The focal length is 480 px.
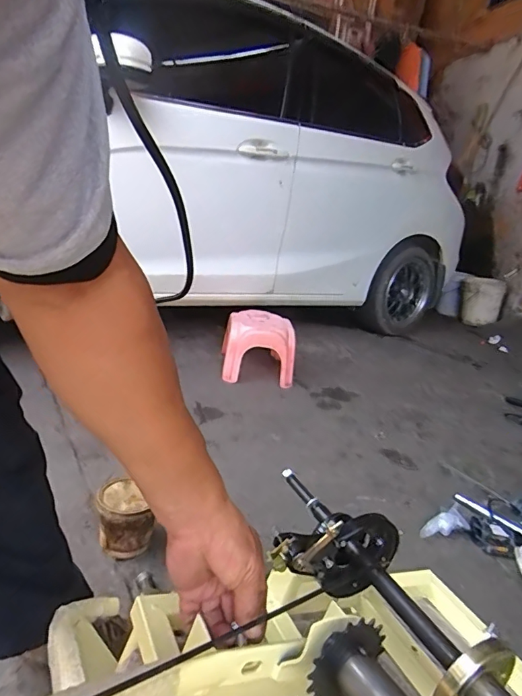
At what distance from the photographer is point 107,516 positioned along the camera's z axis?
0.907m

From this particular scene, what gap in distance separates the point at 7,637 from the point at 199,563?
432mm

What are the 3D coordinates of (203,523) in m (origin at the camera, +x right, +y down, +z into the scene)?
(-0.046, 0.139, 0.379)

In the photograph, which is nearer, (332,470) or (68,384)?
(68,384)

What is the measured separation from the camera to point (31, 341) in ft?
1.009

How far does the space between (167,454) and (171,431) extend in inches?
0.74

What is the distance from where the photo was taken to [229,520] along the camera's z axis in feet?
1.269

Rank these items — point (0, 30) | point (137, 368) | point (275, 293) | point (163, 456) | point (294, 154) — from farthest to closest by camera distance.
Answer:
point (275, 293) → point (294, 154) → point (163, 456) → point (137, 368) → point (0, 30)

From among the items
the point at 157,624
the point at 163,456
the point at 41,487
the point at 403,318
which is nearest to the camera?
the point at 163,456

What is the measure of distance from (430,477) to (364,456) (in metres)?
0.199

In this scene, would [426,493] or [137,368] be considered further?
[426,493]

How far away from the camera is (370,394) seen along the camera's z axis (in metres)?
2.008

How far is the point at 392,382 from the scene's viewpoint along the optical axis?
225.7 cm

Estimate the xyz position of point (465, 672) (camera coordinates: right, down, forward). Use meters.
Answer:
(0.176, 0.280, 0.411)

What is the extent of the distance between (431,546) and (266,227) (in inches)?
53.75

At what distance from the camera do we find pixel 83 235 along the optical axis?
24.0cm

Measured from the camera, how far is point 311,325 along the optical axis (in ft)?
8.638

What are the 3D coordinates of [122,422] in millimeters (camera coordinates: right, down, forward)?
(-97, 52, 333)

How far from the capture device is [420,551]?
1.125 metres

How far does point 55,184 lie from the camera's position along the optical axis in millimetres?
214

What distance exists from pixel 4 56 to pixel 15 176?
4.6cm

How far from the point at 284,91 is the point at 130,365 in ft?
6.587

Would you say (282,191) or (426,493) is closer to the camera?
(426,493)
